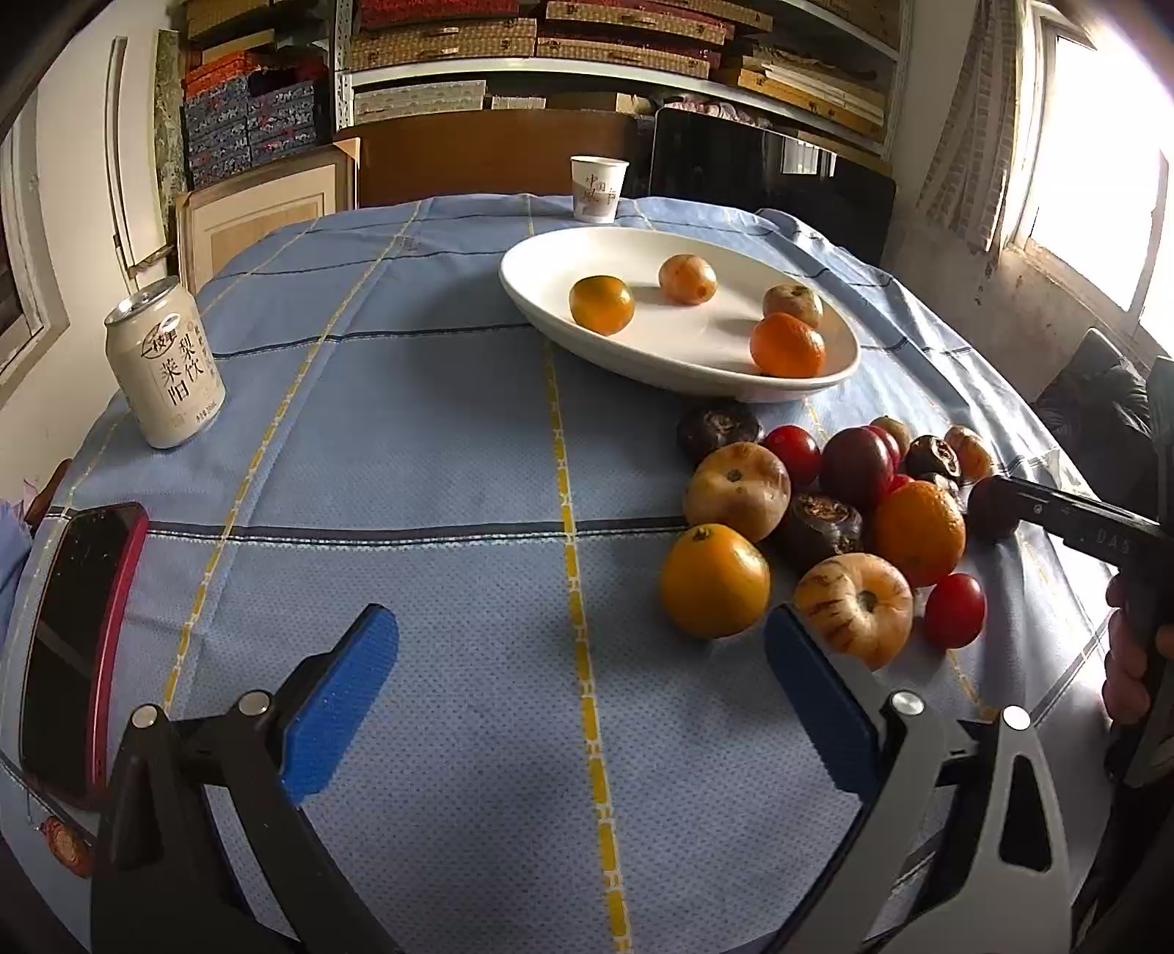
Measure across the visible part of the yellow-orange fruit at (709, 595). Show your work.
True size ≈ 3.6 cm
Opposite edges: (688, 634), (742, 536)
Size in pixels = √((742 − 688)² + (634 − 536)²) = 112 px
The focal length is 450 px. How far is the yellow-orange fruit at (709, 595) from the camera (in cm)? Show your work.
Depth = focal length × true size / size in pixels = 450 × 3.6 / 112 = 14.5 cm
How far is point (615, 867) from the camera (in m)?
0.091
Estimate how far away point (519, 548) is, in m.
0.172
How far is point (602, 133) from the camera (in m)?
1.035
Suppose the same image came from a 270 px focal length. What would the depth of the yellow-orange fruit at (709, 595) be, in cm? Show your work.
Depth = focal length × true size / size in pixels = 270 × 3.6 / 112 = 8.7 cm
